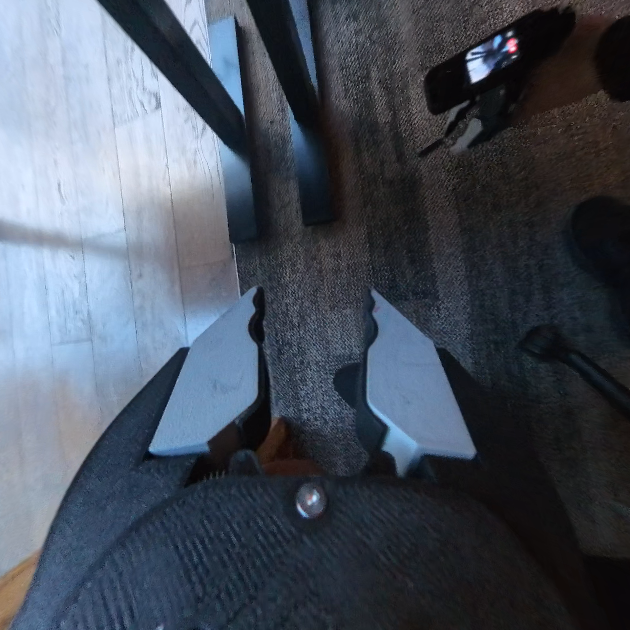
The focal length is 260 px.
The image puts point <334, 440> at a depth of 630 mm.
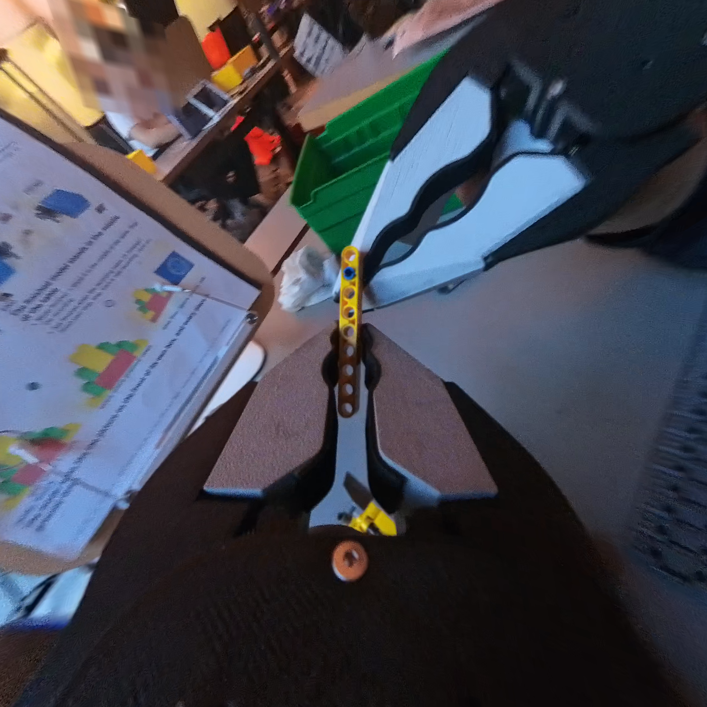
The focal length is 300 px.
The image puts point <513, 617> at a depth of 44 mm.
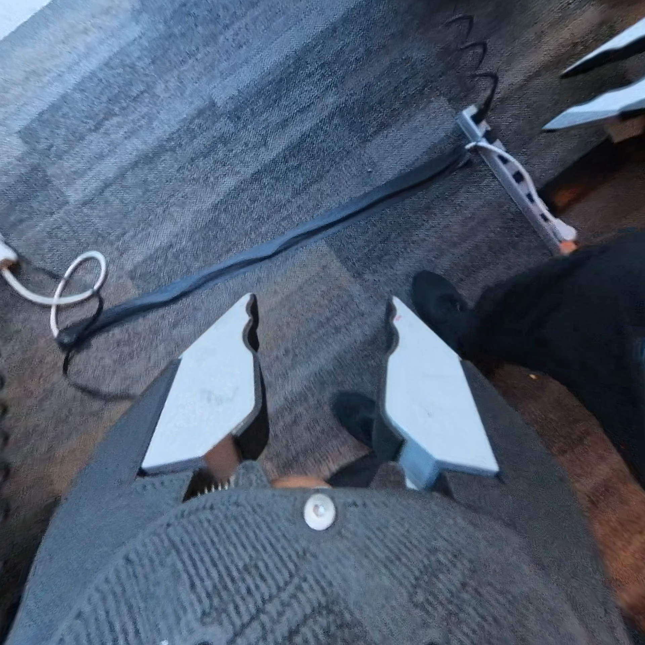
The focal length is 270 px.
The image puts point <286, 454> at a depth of 748 mm.
